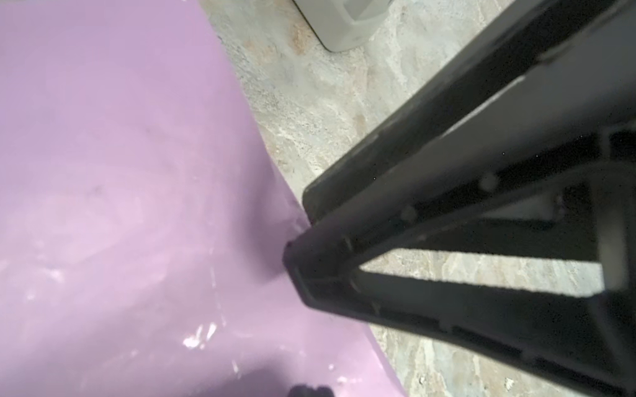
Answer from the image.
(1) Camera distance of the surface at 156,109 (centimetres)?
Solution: It's roughly 8.9 cm from the lens.
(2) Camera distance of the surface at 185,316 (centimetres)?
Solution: It's roughly 8.7 cm from the lens.
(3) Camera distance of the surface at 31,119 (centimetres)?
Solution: It's roughly 7.2 cm from the lens.
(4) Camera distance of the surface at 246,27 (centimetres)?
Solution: It's roughly 23.4 cm from the lens.
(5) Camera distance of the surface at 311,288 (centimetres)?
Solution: It's roughly 9.4 cm from the lens.
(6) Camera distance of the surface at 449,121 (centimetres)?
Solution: It's roughly 9.6 cm from the lens.
